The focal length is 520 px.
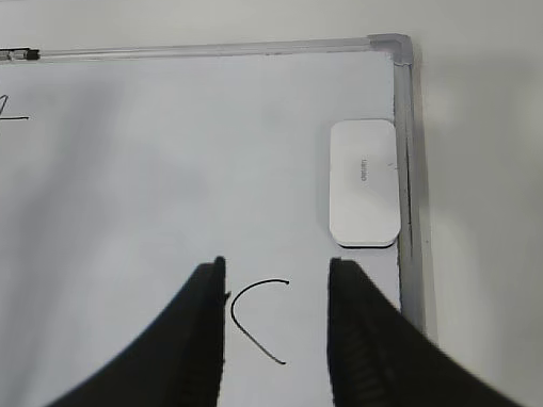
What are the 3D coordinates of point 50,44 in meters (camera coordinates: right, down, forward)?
(-0.285, -0.206, 0.677)

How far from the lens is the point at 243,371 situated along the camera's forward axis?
43.6cm

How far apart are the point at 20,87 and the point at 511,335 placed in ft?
1.96

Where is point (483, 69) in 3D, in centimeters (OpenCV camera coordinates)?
(22.5, -14.2, 55.2)

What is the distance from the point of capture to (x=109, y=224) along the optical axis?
52.6cm

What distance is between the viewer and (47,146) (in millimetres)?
589

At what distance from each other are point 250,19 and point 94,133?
233mm

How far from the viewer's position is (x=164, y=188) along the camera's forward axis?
1.761ft

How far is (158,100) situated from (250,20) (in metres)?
0.15

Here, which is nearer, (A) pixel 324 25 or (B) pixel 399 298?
(B) pixel 399 298

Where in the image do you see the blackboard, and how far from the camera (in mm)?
(147,217), 522 mm

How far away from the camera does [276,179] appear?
1.708 feet

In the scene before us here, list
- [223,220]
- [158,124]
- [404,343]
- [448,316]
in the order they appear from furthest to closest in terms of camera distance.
[158,124], [223,220], [448,316], [404,343]

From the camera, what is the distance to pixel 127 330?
1.539 feet

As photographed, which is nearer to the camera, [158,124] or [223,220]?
[223,220]

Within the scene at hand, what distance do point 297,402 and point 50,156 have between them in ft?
1.23

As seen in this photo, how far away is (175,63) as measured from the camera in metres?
0.62

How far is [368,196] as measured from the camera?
0.46 m
